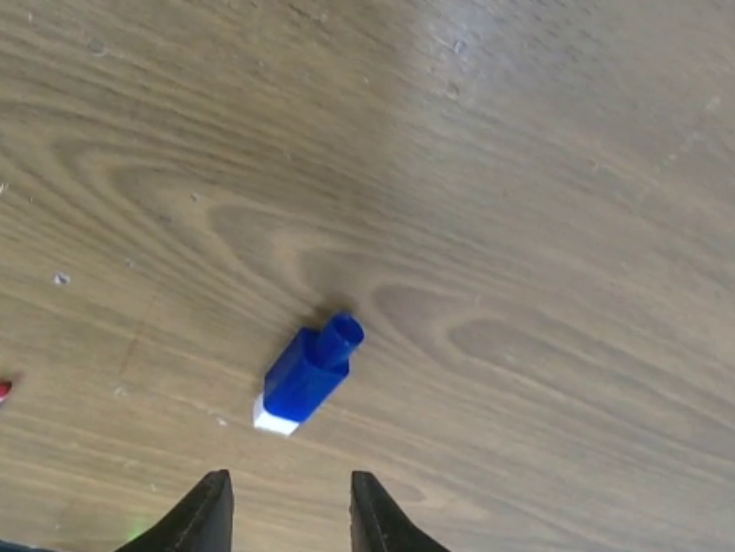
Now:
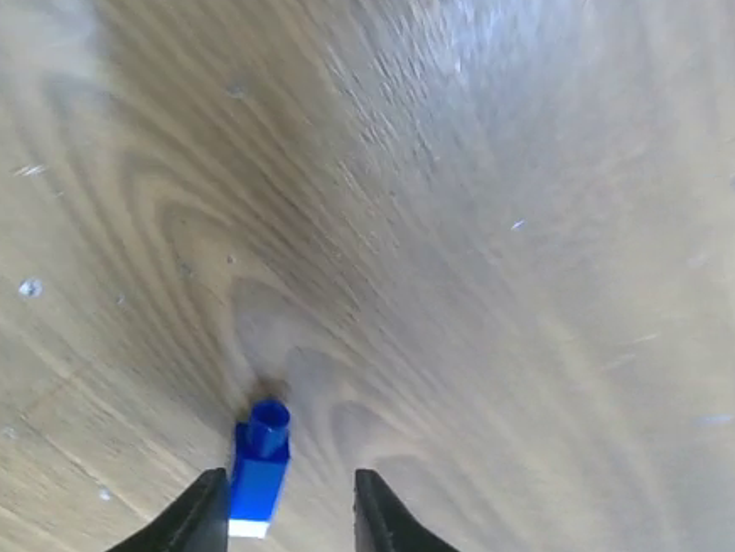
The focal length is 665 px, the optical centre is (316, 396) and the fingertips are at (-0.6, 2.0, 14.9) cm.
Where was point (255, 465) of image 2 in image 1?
[320, 374]
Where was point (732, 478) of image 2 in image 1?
out of view
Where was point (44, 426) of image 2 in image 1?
[141, 380]
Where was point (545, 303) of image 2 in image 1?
[549, 117]
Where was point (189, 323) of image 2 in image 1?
[196, 263]
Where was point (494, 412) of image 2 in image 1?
[555, 250]
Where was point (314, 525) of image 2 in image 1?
[423, 405]
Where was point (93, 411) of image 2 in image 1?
[169, 358]
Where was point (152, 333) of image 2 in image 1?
[171, 281]
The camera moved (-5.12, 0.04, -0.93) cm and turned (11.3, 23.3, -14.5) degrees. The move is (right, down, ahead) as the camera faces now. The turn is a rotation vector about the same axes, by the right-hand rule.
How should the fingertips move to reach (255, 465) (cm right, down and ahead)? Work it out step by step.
Match in image 1: (320, 374)
Lens distortion: small
Without the rotation = (320, 374) rotated by (-11.3, -23.3, 14.5) degrees = (23, 475)
Shift in x = 23 − 255 = -232 px
Pixels from centre = 23 − 316 = -293 px
Depth = (focal length × move right − pixels from centre × move ahead) ÷ shift = (665 × (-5.12) − (-293) × (-0.93)) ÷ (-232) = (-3404.8 − 272.49) ÷ (-232) = -3677.29 ÷ (-232) = 15.9 cm
Right of the camera = (x − centre x) × depth ÷ focal length = (255 − 316) × 15.9 ÷ 665 = -1.5 cm
Down from the camera = (y − centre y) × depth ÷ focal length = (465 − 396) × 15.9 ÷ 665 = 1.6 cm
Offset = (right, down, depth) − fingertips = (-1.5, 1.6, 15.9) − (-0.6, 2.0, 14.9) = (-0.9, -0.4, 1.0) cm
If I closed now, would that point be between the fingertips? maybe
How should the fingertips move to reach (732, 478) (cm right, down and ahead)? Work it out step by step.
Match in image 1: out of view, so can't triangulate
Estimated depth ≈ 19.3 cm
Right of the camera ≈ 12.3 cm
Down from the camera ≈ 2.4 cm
Offset = (right, down, depth) − fingertips = (12.3, 2.4, 19.3) − (-0.6, 2.0, 14.9) = (12.9, 0.4, 4.4) cm
If I closed now, would that point be between the fingertips? no
